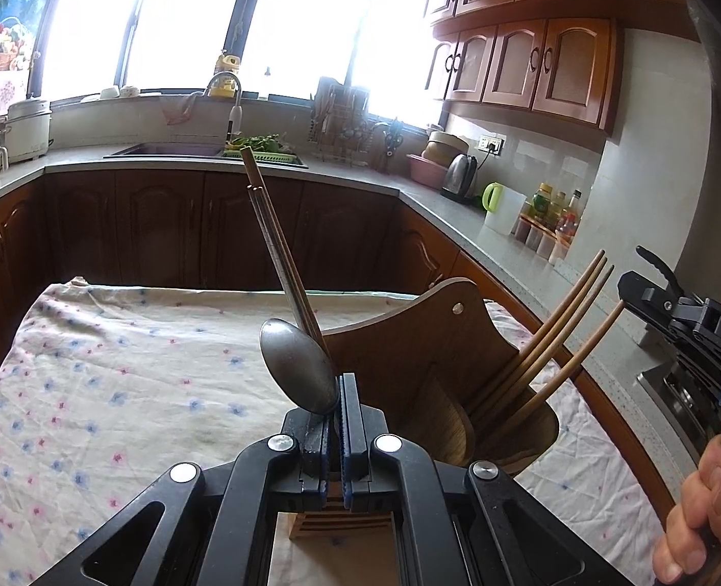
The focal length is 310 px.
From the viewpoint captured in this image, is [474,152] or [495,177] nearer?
[495,177]

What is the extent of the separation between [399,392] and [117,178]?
1.18m

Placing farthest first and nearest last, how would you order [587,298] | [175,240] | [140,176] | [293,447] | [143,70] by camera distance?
1. [143,70]
2. [175,240]
3. [140,176]
4. [587,298]
5. [293,447]

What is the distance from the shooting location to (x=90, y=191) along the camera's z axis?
2.596 ft

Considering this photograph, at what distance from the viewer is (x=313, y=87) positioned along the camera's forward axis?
1461 millimetres

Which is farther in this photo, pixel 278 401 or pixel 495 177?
pixel 495 177

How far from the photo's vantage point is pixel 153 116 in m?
1.13

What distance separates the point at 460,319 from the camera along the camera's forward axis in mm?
166

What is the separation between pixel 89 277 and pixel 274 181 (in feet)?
2.91

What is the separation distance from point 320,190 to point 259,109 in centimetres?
66.5

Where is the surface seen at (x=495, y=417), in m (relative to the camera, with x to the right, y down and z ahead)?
(0.090, 0.080, 0.182)

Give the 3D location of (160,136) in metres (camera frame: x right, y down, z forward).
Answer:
(-0.966, -0.795, 1.193)

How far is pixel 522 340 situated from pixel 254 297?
0.44 metres

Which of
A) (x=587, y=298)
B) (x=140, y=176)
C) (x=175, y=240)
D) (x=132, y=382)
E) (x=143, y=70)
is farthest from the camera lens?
(x=143, y=70)

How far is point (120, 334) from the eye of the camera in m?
0.28

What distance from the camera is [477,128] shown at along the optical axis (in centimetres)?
150.6

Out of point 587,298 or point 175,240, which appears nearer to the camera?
point 587,298

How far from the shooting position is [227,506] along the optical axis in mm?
53

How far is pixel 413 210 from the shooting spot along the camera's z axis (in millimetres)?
1054

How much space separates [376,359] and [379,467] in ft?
0.29

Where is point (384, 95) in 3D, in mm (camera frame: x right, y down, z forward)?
(170, -1166, 1604)

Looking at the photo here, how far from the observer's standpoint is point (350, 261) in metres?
1.28

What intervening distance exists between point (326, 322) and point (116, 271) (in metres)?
1.12
